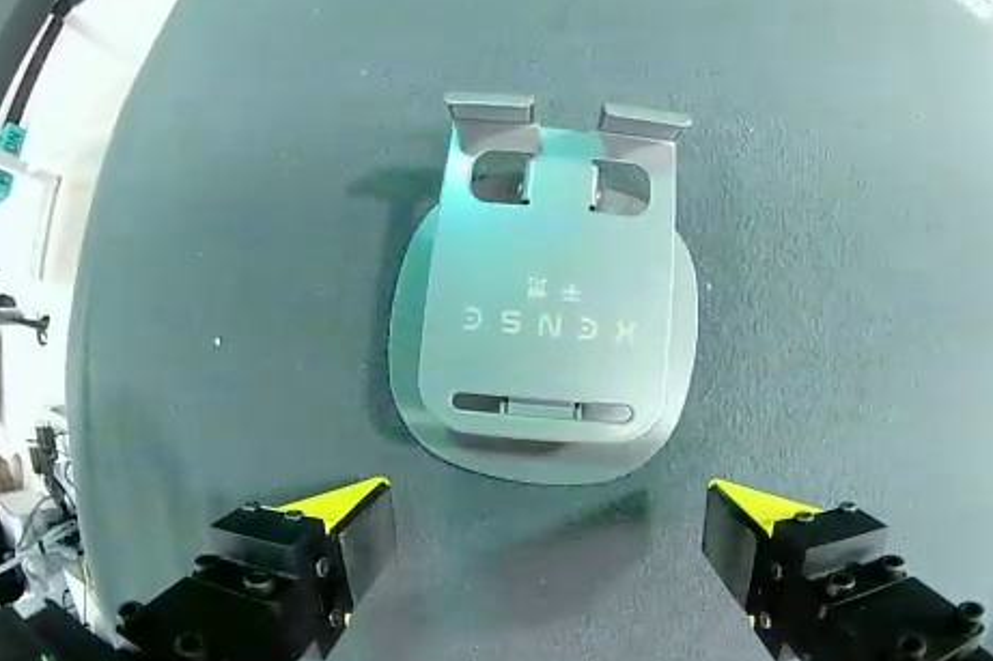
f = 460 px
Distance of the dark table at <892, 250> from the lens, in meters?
0.129 metres
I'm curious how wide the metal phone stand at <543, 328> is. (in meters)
0.083 metres
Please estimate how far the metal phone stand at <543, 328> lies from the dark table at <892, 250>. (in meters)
0.130 metres
